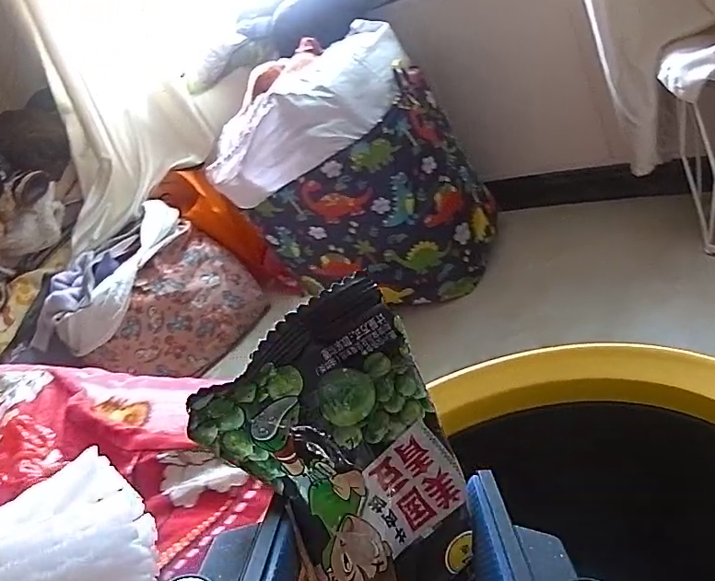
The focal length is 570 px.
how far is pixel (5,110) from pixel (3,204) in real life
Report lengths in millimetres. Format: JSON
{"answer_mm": 646}
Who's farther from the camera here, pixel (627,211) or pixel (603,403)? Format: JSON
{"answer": "pixel (627,211)"}
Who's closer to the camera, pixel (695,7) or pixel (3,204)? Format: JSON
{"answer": "pixel (695,7)"}
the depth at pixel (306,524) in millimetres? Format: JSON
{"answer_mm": 102}
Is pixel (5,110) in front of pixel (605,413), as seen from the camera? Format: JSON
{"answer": false}
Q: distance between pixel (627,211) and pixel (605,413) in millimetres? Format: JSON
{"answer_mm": 1185}
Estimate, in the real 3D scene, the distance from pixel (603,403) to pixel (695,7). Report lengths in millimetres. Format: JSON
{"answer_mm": 1011}
